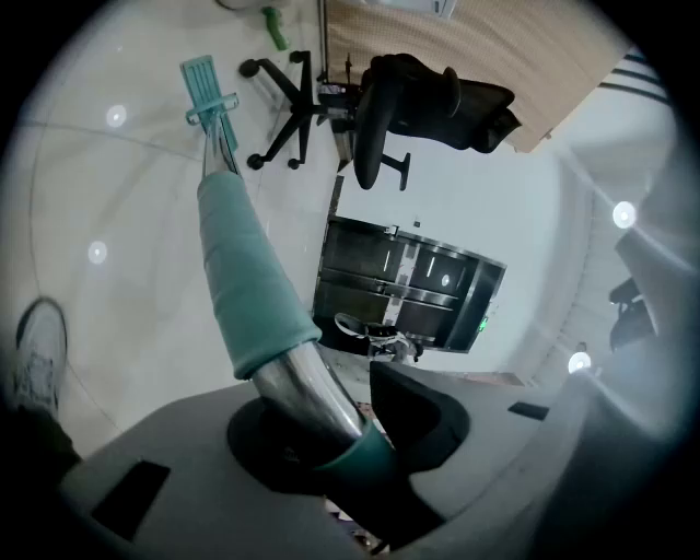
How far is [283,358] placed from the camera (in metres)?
0.068

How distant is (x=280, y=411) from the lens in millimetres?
63

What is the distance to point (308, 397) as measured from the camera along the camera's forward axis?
63 millimetres

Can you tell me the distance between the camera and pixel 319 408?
62mm
